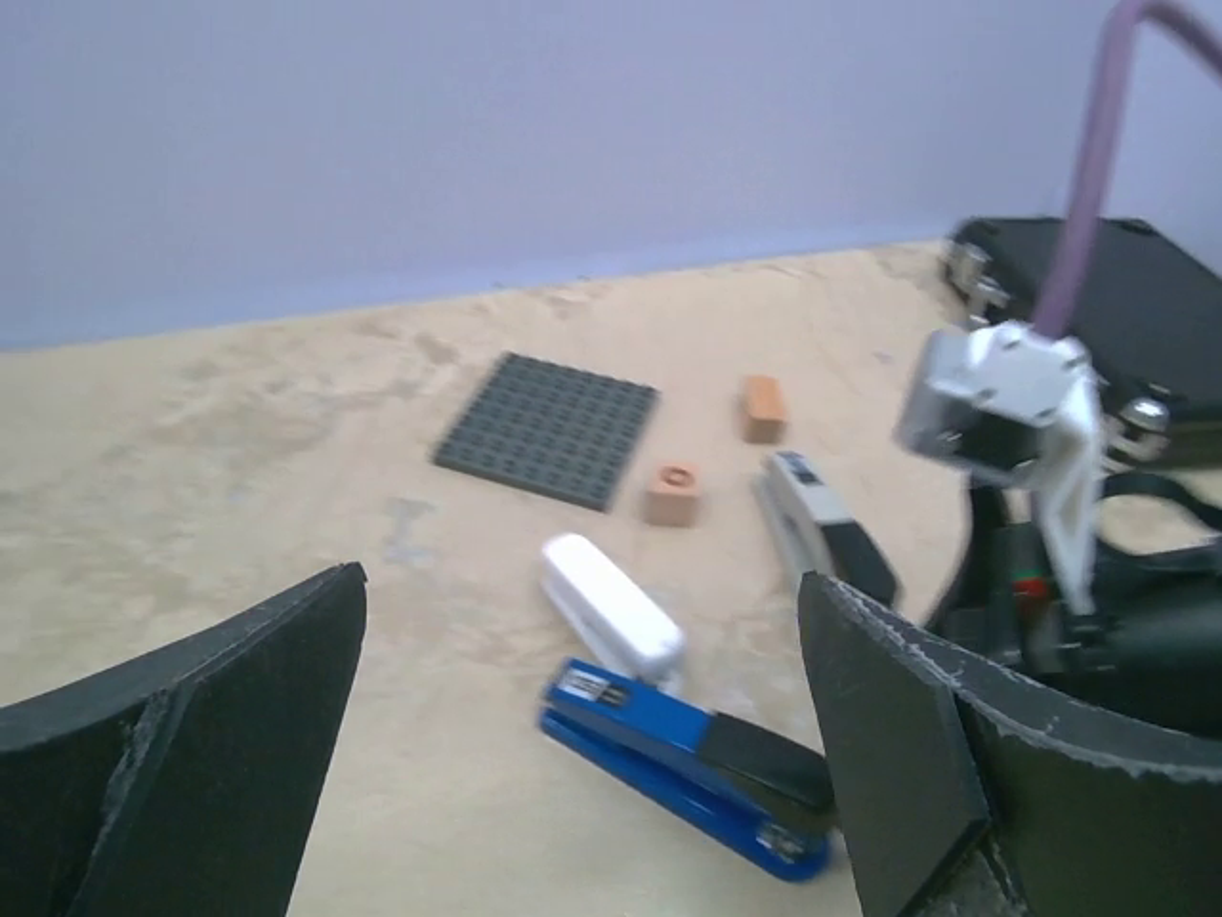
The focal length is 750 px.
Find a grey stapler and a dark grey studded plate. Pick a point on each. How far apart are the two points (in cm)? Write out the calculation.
Grey stapler: at (816, 533), depth ≈ 43.1 cm
Dark grey studded plate: at (554, 430), depth ≈ 52.9 cm
Difference across the image ≈ 17.3 cm
Depth difference = 52.9 − 43.1 = 9.8 cm
Distance = √(difference across the image² + depth difference²) = √(17.3² + 9.8²) = 19.9 cm
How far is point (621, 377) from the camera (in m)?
0.596
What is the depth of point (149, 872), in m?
0.079
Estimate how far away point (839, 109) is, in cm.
70.1
